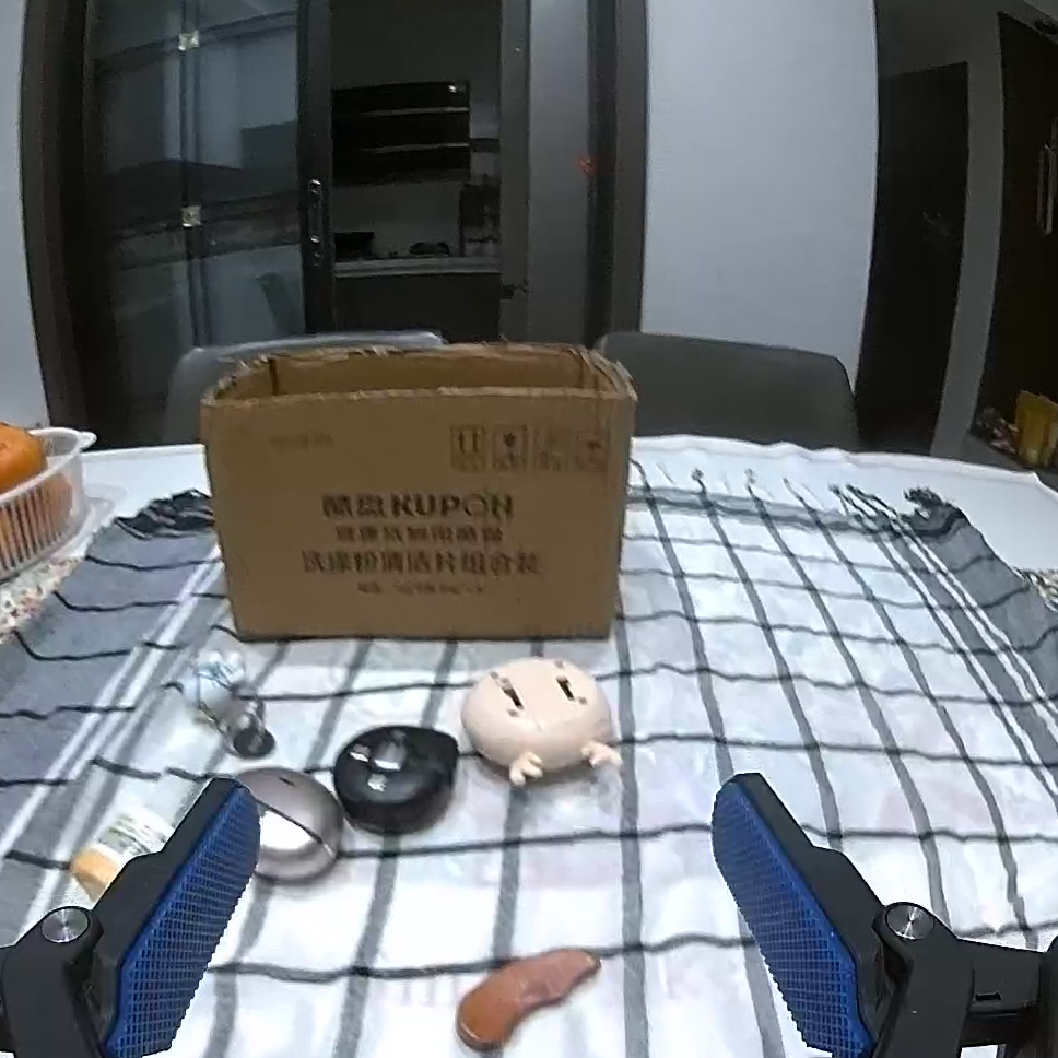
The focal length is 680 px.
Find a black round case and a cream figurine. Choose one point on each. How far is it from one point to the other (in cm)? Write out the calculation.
Black round case: at (392, 776), depth ≈ 27.8 cm
Cream figurine: at (539, 719), depth ≈ 29.5 cm
Offset in the image plane ≈ 6.7 cm
Depth offset = 29.5 - 27.8 = 1.7 cm
Distance = √(offset in the image plane² + depth offset²) = √(6.7² + 1.7²) = 6.9 cm
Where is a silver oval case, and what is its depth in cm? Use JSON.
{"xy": [287, 824], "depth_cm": 25.1}
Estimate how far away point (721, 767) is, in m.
0.311
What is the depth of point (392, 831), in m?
0.281
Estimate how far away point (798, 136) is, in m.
1.167
